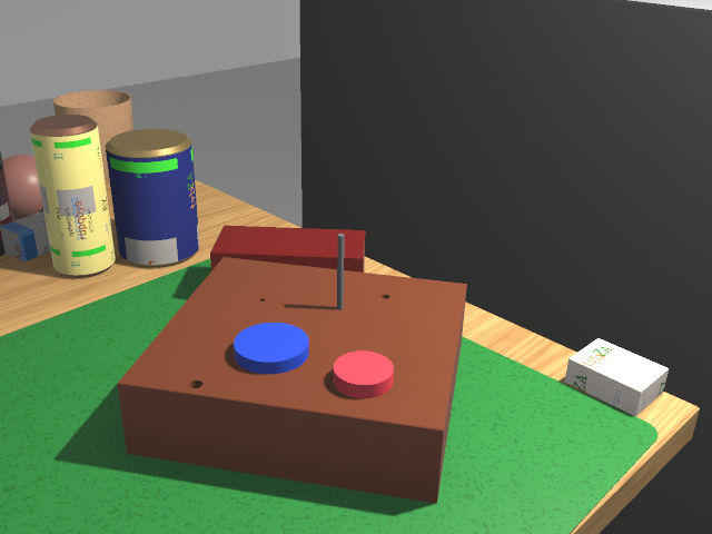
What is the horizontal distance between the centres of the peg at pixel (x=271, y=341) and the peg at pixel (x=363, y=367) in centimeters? 6 cm
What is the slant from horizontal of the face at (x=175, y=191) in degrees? 90 degrees
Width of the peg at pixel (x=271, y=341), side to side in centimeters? 5 cm
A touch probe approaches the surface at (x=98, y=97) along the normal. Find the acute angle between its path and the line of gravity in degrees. 89 degrees
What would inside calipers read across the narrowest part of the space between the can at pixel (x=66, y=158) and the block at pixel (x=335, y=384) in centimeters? 14 cm
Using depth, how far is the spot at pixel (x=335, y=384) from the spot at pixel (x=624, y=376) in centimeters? 21 cm
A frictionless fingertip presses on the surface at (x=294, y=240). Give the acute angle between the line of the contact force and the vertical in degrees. 0 degrees
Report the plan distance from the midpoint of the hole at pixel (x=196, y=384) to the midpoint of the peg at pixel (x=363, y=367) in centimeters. 10 cm
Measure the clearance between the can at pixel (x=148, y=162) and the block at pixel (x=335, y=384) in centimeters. 10 cm
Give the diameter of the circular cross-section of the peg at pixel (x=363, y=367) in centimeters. 4 cm
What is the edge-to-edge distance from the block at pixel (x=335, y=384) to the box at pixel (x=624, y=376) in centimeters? 8 cm
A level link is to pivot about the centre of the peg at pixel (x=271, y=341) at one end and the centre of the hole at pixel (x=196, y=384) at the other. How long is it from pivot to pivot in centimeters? 5 cm
